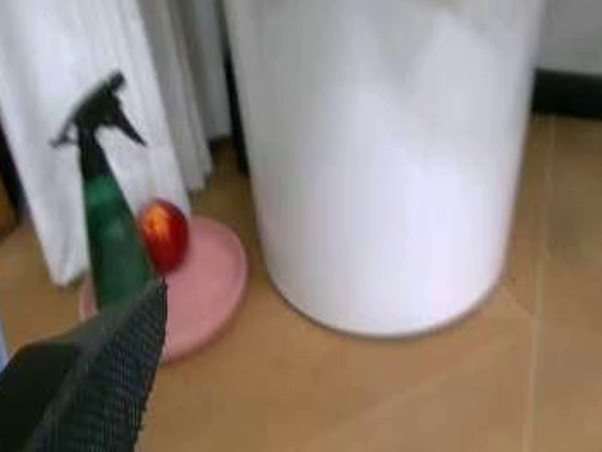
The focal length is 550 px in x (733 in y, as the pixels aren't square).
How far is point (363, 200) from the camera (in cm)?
58.3
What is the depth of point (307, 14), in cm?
50.6
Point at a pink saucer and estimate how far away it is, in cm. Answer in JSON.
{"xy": [206, 287], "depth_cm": 72.7}
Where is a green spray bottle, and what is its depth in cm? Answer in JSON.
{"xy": [121, 269], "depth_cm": 66.0}
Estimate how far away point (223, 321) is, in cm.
68.9
